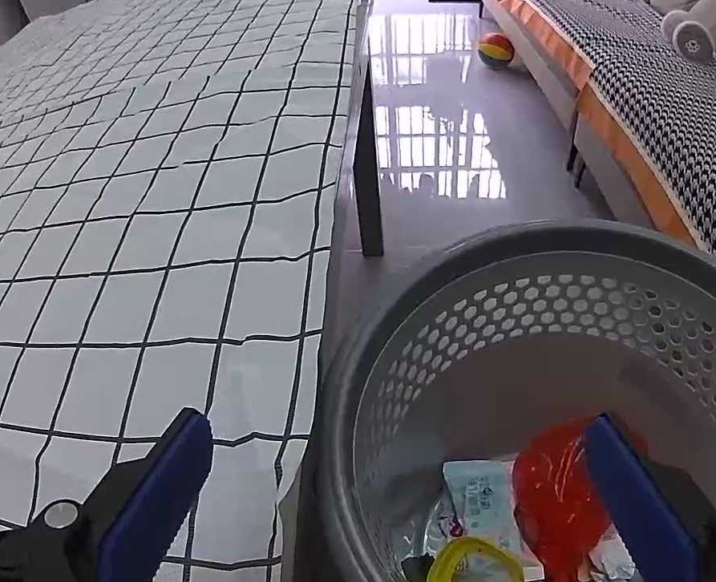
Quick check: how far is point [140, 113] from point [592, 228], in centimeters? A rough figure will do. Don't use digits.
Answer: thirty-six centimetres
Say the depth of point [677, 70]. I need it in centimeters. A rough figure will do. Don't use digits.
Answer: ninety-eight centimetres
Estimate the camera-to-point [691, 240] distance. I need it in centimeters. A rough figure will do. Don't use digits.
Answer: sixty-nine centimetres
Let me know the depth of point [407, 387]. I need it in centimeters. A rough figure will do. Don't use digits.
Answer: twenty-nine centimetres
